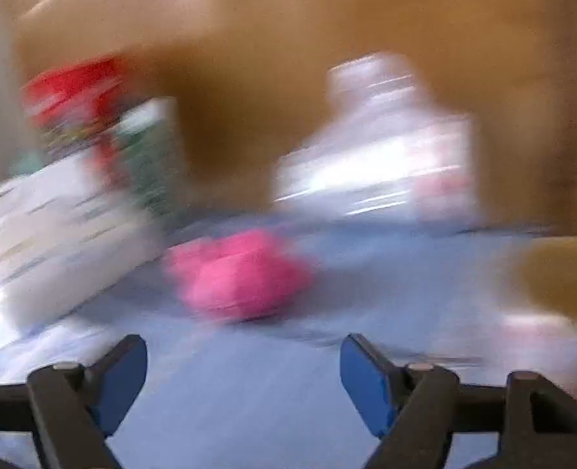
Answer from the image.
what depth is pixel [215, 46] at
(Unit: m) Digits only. 0.49
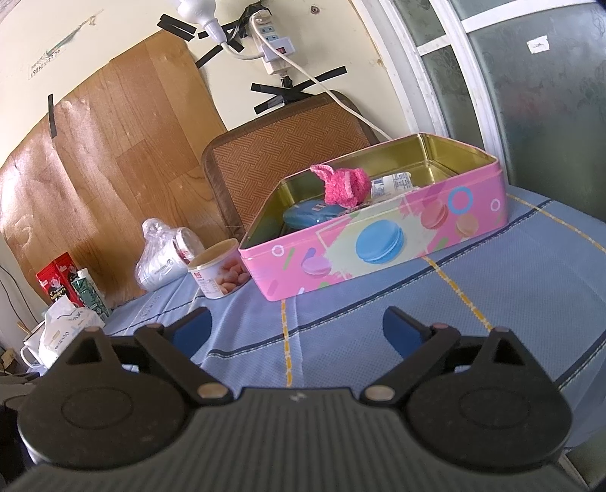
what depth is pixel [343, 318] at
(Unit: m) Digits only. 0.24
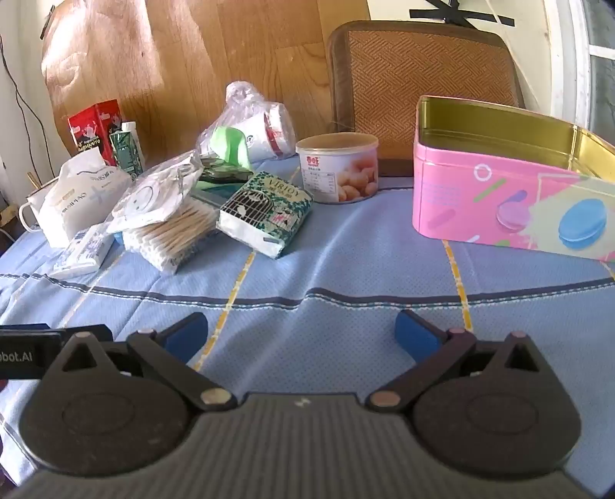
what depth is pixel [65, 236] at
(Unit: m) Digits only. 0.28
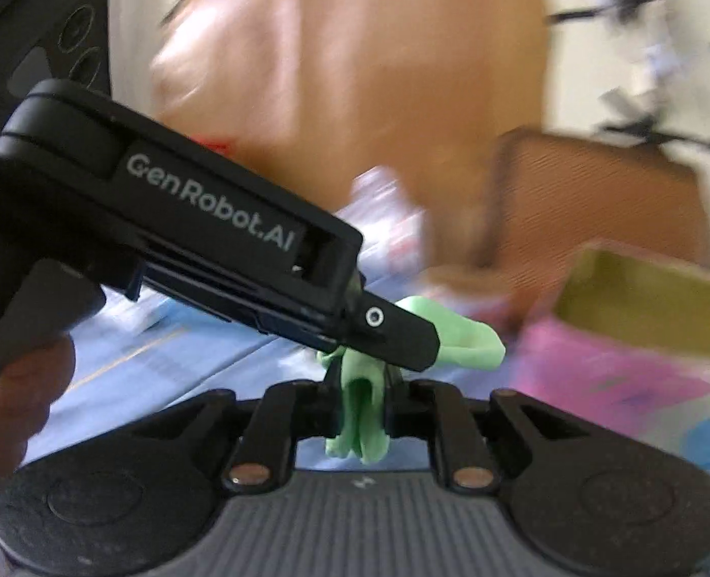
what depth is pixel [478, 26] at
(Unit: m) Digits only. 0.43
